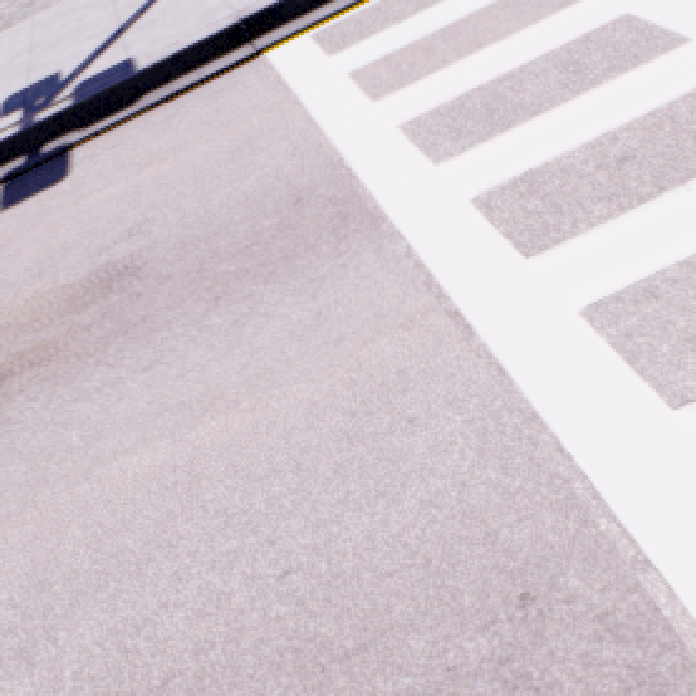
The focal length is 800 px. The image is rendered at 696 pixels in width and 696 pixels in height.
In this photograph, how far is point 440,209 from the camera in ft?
16.8

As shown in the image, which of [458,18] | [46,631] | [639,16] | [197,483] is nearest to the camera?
[46,631]

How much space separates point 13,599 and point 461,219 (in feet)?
10.7

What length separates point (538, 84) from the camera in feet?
19.5

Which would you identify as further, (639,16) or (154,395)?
(639,16)

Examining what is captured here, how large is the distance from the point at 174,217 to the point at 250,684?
4274mm

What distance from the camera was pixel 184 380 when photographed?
15.4 ft

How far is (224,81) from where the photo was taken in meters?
8.43

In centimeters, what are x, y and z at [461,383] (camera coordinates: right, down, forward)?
(54, 19, 386)

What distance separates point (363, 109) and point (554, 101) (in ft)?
5.41

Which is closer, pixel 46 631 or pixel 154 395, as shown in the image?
pixel 46 631

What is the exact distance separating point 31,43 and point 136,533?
978 cm

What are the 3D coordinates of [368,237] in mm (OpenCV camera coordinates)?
(129, -654, 5190)

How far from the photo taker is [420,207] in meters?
5.24

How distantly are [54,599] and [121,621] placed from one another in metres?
0.47

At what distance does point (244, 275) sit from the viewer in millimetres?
5383

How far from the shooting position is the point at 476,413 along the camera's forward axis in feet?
12.0

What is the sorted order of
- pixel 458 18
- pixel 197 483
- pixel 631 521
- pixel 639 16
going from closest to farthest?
pixel 631 521 < pixel 197 483 < pixel 639 16 < pixel 458 18

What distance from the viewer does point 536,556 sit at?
2.97m

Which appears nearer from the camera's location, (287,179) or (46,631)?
(46,631)

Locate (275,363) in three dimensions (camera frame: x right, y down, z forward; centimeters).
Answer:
(-40, 11, 452)

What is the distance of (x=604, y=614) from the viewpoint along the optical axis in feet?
8.84

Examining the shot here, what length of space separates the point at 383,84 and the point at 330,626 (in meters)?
5.06
